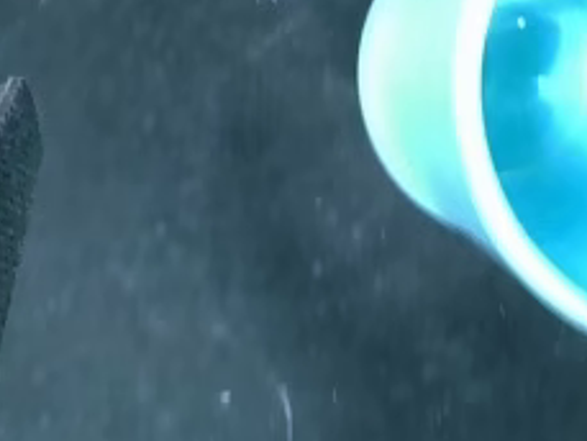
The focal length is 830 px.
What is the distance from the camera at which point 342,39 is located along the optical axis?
0.19 meters

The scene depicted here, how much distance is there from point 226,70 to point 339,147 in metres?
0.03

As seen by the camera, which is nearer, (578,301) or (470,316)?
(578,301)

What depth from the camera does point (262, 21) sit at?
189 millimetres

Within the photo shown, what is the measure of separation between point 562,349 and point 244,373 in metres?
0.08

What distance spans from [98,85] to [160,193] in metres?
0.03

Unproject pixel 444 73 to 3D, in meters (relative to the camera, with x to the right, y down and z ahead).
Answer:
(0.020, -0.020, 0.109)

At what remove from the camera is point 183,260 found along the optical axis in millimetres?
197

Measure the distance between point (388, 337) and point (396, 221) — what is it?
29 millimetres

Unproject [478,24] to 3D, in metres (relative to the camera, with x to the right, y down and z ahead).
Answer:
(0.023, -0.024, 0.101)

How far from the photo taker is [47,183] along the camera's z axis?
0.19m

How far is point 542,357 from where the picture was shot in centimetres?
21.7

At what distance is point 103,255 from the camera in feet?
0.63

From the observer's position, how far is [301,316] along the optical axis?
20.5cm

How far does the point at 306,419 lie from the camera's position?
8.29 inches

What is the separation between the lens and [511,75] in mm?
187

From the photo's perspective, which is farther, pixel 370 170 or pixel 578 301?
pixel 370 170

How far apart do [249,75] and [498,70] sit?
0.06m

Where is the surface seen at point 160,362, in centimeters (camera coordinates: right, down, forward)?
(-3.2, 3.3, 20.2)

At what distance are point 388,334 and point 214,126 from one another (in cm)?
6.7
